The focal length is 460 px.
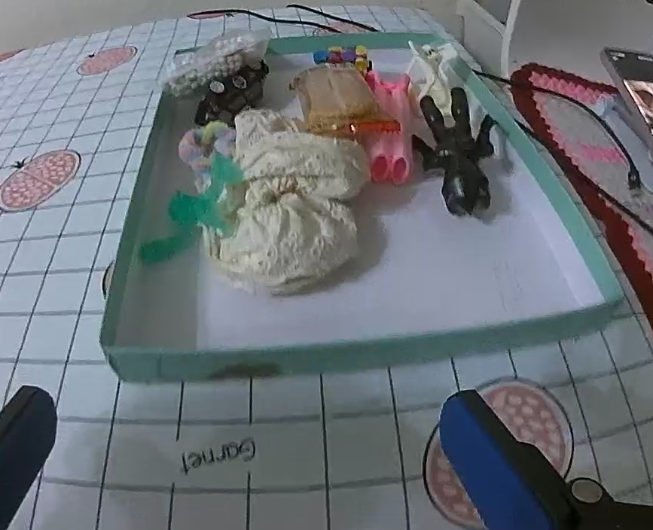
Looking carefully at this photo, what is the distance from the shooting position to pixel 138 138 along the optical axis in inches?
12.29

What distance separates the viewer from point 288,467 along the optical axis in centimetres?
16.5

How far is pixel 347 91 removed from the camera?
0.852 ft

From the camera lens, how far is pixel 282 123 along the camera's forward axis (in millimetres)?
248

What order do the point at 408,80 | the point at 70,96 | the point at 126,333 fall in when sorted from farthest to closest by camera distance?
the point at 70,96
the point at 408,80
the point at 126,333

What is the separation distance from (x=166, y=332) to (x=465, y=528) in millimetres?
155

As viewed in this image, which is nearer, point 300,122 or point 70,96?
point 300,122

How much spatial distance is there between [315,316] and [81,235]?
0.15 m

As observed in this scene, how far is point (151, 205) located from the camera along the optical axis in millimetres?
243

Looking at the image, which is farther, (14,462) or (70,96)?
(70,96)

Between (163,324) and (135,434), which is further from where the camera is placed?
(163,324)

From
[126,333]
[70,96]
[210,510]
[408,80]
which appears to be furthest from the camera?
[70,96]

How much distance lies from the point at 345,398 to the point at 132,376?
0.09 m

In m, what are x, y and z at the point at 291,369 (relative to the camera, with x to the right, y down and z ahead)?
(-0.013, 0.042, 0.184)

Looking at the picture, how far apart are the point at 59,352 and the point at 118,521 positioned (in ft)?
0.29

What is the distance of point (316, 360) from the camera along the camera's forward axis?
17.8 centimetres

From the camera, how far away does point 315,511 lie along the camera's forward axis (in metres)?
0.15

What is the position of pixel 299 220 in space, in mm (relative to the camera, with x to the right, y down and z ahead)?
(-12, -19, 203)

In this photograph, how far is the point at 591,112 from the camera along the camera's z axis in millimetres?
337

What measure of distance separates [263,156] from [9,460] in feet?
0.58

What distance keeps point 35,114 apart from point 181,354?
1.082 ft

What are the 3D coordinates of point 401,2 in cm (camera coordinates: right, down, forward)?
(12.2, -37.1, 58.4)

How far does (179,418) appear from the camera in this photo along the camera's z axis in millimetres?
176
